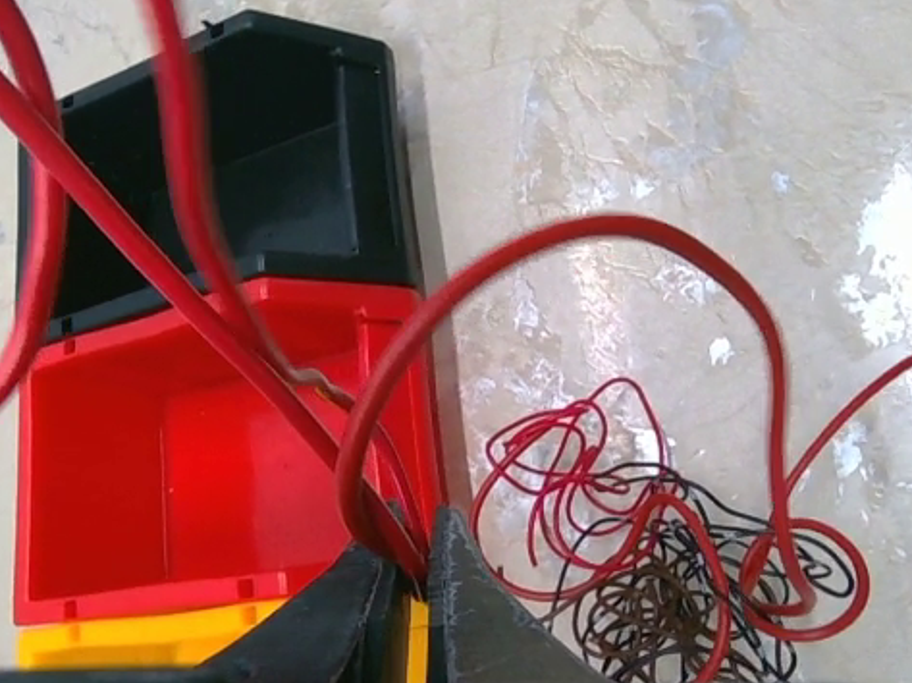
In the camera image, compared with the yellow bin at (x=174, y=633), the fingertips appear higher.
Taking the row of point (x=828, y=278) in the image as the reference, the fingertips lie below it.
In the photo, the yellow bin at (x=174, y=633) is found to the left of the gripper.
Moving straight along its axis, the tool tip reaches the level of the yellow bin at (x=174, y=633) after 4 cm.
